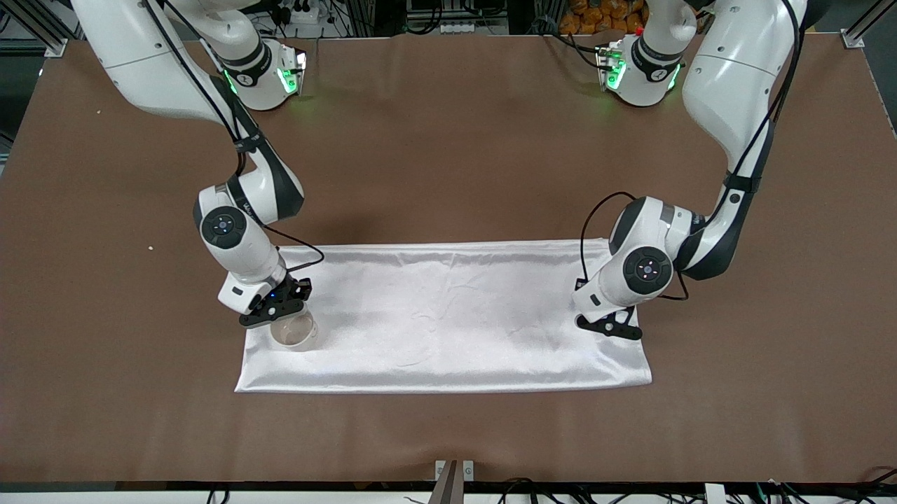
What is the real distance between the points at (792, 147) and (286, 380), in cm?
138.3
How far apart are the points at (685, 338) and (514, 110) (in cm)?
71.4
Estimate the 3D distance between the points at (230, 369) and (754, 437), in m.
1.137
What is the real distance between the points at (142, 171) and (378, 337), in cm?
78.6
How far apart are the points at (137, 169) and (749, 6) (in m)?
1.369
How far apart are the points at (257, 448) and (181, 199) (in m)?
0.649
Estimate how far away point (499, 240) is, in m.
1.127
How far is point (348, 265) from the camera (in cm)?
111.1
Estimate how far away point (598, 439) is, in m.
0.972
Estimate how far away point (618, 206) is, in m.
1.154
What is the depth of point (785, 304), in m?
1.062
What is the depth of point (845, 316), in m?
1.047
